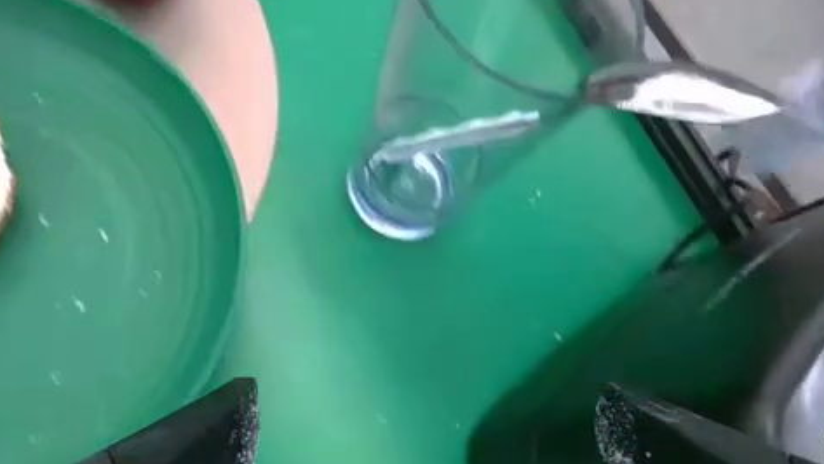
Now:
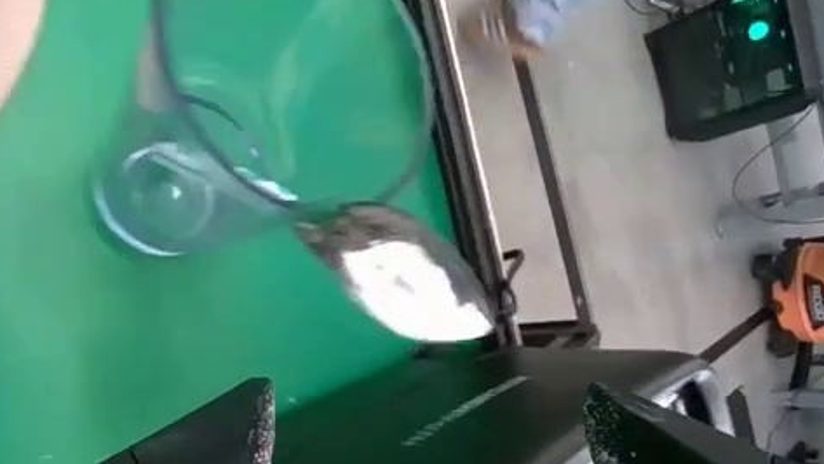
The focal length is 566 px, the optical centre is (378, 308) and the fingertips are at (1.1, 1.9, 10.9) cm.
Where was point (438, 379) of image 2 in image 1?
[695, 272]
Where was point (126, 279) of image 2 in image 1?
[393, 261]
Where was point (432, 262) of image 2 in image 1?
[693, 77]
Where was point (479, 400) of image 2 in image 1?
[761, 258]
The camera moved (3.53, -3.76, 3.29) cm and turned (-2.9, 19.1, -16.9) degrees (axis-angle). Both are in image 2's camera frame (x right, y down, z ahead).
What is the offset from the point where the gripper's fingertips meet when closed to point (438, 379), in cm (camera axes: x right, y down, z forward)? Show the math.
Same point in image 1: (695, 272)
Lens distortion: small
With the camera's turn undone = (695, 272) rotated by (2.9, -19.1, 16.9) degrees = (483, 306)
Shift in y = 306 - 379 = -73 px
Pixels from centre = 306 - 308 = -2 px
Depth = (focal length * move down - pixels from centre * move ahead) / shift = (566 * (-3.76) - (-2) * 3.29) / (-73) = (-2128.16 - (-6.58)) / (-73) = -2121.58 / (-73) = 29.1 cm
Right of the camera = (x - centre x) * depth / focal length = (438 - 378) * 29.1 / 566 = 3.1 cm
Down from the camera = (y - centre y) * depth / focal length = (379 - 308) * 29.1 / 566 = 3.7 cm
From the fingertips = (right, down, depth) - fingertips = (3.1, 3.7, 29.1) - (1.1, 1.9, 10.9) = (2.0, 1.8, 18.2) cm
Between the fingers? no
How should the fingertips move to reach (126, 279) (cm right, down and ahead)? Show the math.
Same point in image 1: (393, 261)
Lens distortion: small
With the camera's turn undone = (393, 261) rotated by (2.9, -19.1, 16.9) degrees = (220, 207)
Shift in x = 220 - 126 = 94 px
Pixels from centre = 220 - 378 = -158 px
Depth = (focal length * move right - pixels from centre * move ahead) / shift = (566 * 3.53 - (-158) * 3.29) / 94 = (1997.98 - (-519.82)) / 94 = 2517.8 / 94 = 26.8 cm
Right of the camera = (x - centre x) * depth / focal length = (126 - 378) * 26.8 / 566 = -11.9 cm
Down from the camera = (y - centre y) * depth / focal length = (279 - 308) * 26.8 / 566 = -1.4 cm
From the fingertips = (right, down, depth) - fingertips = (-11.9, -1.4, 26.8) - (1.1, 1.9, 10.9) = (-13.0, -3.3, 15.9) cm
Between the fingers? no
